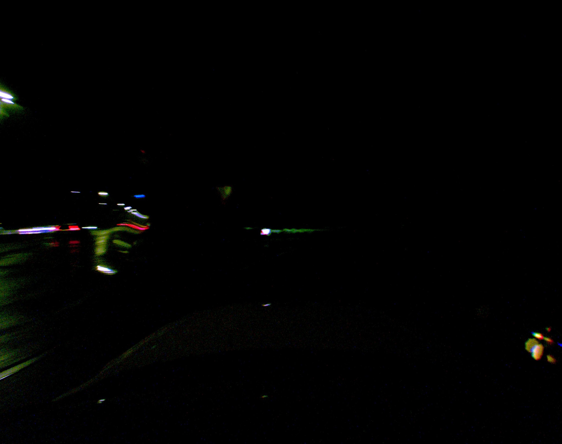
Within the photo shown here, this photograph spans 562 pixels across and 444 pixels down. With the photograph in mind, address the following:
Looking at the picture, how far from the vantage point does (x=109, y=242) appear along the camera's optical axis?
5.41 m

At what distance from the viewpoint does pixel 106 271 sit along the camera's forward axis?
644cm

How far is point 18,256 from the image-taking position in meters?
9.79

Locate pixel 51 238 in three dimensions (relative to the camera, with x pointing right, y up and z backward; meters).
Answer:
(-21.89, -1.63, -19.67)

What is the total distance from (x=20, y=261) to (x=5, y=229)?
72.7 feet

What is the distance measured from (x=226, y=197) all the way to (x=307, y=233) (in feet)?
41.7

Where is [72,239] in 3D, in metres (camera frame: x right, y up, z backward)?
(-20.61, -1.81, -20.45)

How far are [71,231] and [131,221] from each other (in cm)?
2027

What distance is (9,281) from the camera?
18.1 ft

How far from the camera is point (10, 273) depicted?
6.52 m

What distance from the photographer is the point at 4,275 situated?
626 cm

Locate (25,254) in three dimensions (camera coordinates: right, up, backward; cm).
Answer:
(-1253, -163, -1017)

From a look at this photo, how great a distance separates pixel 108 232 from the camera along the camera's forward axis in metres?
5.51

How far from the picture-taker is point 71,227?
2062 centimetres

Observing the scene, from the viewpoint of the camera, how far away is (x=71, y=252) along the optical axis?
11.0 metres
